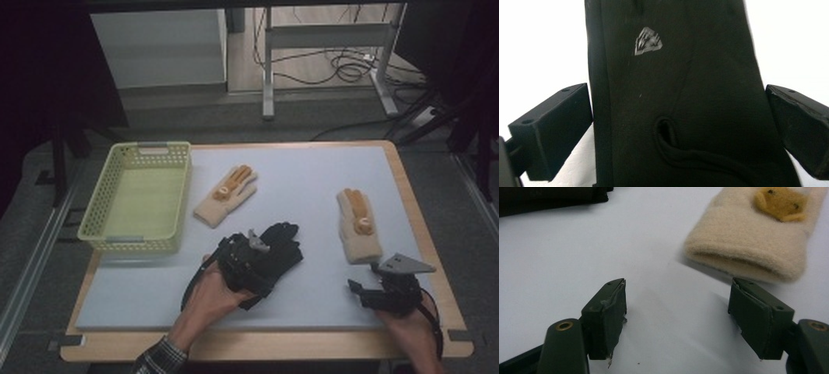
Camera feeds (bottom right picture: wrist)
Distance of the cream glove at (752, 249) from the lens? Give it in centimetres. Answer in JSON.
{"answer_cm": 10.5}
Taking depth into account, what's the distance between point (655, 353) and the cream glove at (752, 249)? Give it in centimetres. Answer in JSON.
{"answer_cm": 8.7}
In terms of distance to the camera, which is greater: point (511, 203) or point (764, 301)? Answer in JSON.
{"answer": "point (511, 203)"}
